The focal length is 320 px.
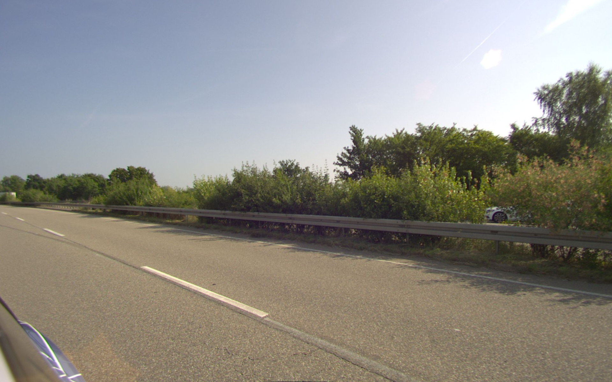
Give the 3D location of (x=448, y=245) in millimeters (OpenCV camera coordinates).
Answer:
(3503, 1287, 7582)

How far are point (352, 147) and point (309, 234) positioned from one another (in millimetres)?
25825

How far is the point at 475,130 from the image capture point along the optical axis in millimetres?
24940

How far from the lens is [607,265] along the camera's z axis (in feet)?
18.4

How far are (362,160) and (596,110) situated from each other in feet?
59.4

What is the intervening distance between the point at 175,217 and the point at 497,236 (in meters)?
15.7

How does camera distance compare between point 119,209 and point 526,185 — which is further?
point 119,209

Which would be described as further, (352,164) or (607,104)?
(352,164)

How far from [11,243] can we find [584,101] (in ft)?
106

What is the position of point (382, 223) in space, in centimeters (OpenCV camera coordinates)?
(209, 85, 817)

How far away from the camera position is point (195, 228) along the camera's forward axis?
541 inches

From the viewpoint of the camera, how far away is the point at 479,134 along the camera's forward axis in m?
24.1

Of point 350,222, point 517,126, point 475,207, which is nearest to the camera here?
point 475,207

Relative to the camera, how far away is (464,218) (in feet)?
26.4

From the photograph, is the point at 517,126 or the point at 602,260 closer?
the point at 602,260

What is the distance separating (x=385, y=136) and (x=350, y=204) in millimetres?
27047

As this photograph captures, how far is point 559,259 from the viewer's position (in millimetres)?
6202

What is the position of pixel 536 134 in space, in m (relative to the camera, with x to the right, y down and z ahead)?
(19.72, -4.50, 26.70)

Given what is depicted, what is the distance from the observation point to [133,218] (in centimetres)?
1940

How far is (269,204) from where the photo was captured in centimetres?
1138

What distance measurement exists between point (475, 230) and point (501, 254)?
0.70m

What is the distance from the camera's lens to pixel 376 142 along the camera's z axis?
33.1 meters

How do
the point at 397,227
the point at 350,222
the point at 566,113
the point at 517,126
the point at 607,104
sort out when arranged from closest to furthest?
the point at 397,227 < the point at 350,222 < the point at 607,104 < the point at 566,113 < the point at 517,126
